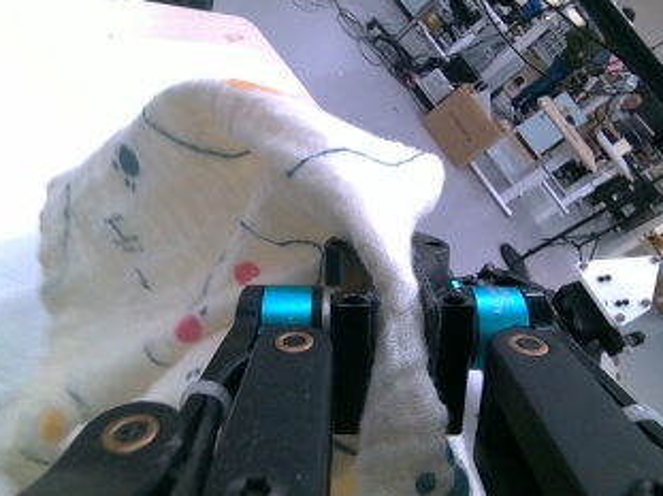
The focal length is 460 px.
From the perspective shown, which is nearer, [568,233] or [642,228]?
[568,233]

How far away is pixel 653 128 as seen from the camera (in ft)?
13.14

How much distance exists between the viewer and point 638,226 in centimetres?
411.6

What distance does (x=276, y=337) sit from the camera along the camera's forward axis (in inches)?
2.88

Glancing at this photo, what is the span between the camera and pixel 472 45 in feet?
11.12

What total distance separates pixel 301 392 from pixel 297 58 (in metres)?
2.35

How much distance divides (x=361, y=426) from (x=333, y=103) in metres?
2.26

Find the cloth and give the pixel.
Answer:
[205, 207]

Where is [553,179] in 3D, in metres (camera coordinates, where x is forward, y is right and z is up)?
(3.883, 1.876, 0.578)

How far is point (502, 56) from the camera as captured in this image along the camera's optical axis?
10.637 ft

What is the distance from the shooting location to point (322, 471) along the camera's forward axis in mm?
49

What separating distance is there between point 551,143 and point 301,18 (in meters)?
2.09

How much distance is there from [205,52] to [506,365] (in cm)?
49.5

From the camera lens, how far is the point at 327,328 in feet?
0.28

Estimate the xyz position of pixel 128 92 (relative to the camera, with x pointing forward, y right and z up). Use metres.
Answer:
(0.369, -0.161, 0.124)

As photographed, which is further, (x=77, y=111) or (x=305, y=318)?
(x=77, y=111)

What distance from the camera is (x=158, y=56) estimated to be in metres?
0.42

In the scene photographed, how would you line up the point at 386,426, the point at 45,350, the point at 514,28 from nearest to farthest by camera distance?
the point at 386,426
the point at 45,350
the point at 514,28
